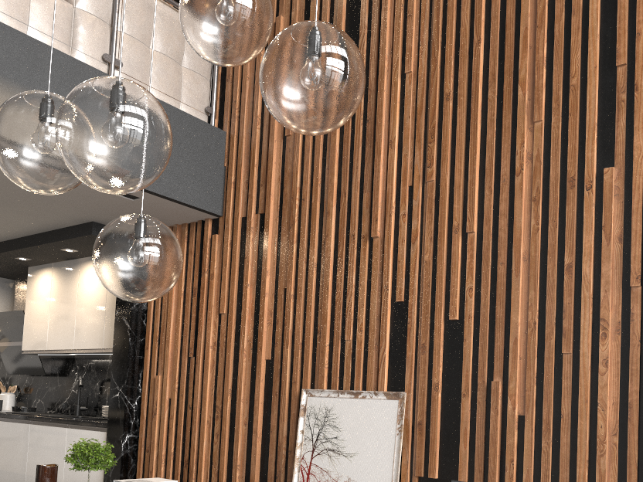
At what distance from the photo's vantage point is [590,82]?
3.41 metres

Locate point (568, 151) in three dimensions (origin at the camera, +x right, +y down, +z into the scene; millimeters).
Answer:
(1186, -418, 3394)

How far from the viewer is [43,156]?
1590 mm

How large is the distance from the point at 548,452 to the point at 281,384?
1.71 m

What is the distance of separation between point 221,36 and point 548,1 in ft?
8.10

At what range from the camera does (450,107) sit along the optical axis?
3.87 m

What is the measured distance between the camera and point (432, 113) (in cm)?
393

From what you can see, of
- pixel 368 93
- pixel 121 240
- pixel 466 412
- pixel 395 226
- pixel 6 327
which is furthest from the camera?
pixel 6 327

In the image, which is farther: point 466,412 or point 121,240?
point 466,412

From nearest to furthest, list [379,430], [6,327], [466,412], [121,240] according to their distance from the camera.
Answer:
[121,240]
[466,412]
[379,430]
[6,327]

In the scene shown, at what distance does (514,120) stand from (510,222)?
1.74 feet

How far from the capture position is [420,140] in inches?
155

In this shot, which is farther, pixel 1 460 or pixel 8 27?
pixel 1 460

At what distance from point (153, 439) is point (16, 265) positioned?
2.65 meters

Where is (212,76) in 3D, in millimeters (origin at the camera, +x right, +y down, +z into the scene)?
(-797, -1171, 5221)

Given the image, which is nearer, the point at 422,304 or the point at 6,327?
the point at 422,304

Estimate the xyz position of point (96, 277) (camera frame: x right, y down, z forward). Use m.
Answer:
(-1.91, 0.31, 5.77)

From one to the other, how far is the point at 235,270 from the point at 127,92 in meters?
3.24

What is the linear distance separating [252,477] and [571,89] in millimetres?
2827

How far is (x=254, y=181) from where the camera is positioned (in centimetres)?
469

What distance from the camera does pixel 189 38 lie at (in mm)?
1803

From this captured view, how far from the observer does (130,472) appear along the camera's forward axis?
15.8 feet

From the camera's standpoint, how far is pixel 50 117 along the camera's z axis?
1599mm
